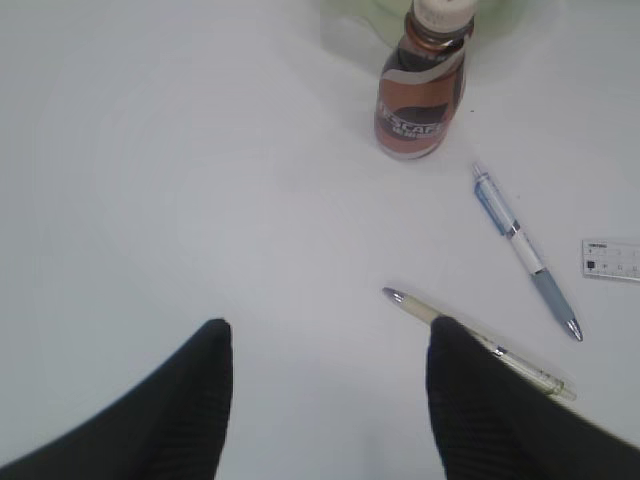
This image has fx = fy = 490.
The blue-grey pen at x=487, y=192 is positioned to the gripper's right.
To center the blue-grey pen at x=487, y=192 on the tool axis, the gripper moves 12 cm to the right and 4 cm down.
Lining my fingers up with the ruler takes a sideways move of 21 cm to the right.
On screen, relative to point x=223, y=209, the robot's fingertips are lower.
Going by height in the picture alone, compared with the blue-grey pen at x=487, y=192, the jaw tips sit lower.
